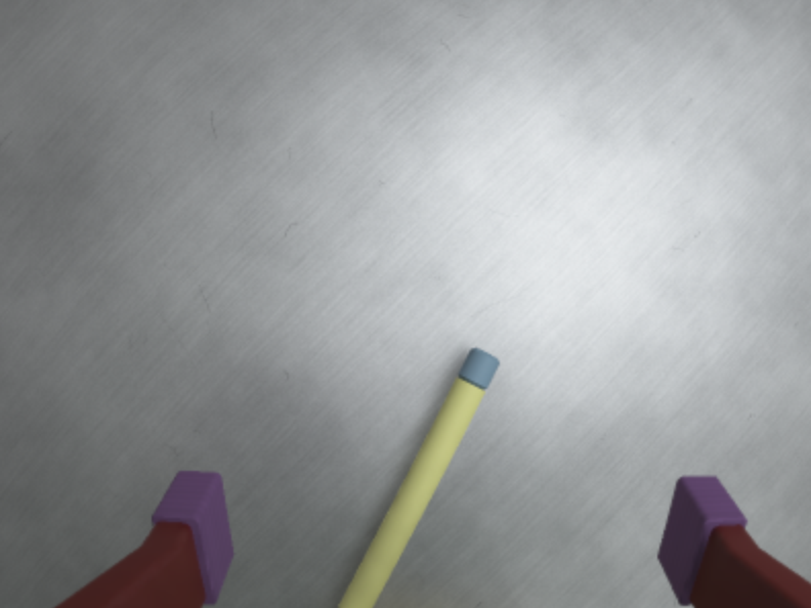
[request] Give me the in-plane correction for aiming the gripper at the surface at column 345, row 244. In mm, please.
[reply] Left: 30 millimeters, up: 48 millimeters
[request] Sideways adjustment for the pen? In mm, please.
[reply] Left: 8 millimeters
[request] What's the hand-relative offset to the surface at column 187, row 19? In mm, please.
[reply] Left: 83 millimeters, up: 123 millimeters, forward: 92 millimeters
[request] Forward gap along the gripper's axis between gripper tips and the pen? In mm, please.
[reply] ~42 millimeters
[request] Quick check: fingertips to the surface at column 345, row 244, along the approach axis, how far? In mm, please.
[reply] ~72 millimeters
